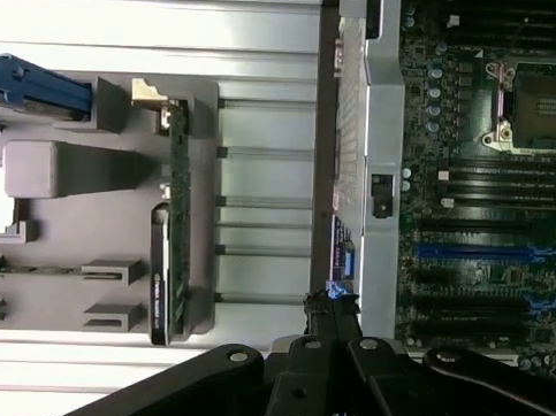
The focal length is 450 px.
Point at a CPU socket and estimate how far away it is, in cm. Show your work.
Position in the image: (549, 99)
Opposite edges: (542, 153), (546, 58)
Size in the image = √((546 - 542)² + (153 - 58)²) = 95 px
True size ≈ 7.3 cm
Depth = focal length × true size / size in the image = 450 × 7.3 / 95 = 34.6 cm
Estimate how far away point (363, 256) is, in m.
0.20
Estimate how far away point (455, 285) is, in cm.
35.6
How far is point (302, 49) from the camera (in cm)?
36.3
